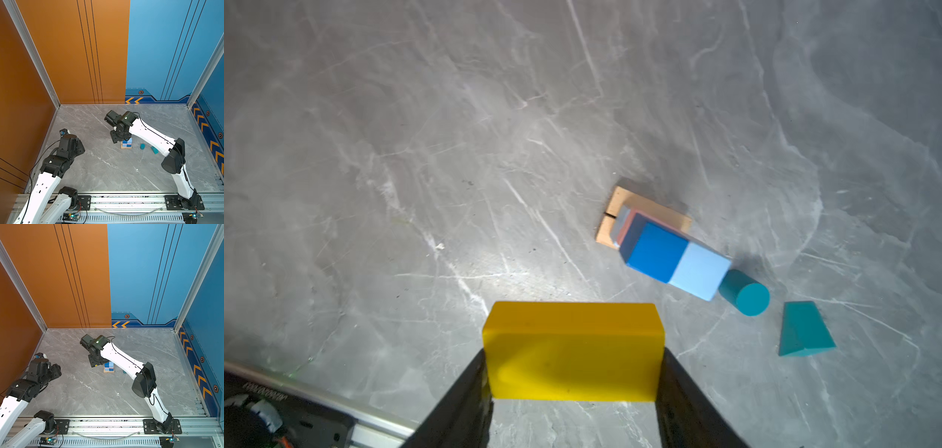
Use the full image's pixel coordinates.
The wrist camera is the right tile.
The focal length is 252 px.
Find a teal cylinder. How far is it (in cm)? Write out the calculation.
Pixel: (746, 292)
Edges: (736, 307), (753, 279)
Size in pixels = sqrt((753 - 736)**2 + (307 - 279)**2) = 33 px
Physical size ~ 2.8 cm
Depth = focal length * physical size / size in pixels = 252 * 2.8 / 33 = 21.4 cm
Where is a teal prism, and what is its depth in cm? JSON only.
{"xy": [804, 329], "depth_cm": 24.4}
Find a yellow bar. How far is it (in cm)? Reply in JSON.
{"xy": [574, 349], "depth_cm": 8.3}
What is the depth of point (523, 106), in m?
0.228
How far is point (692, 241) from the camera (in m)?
0.154
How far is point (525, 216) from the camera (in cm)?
24.5
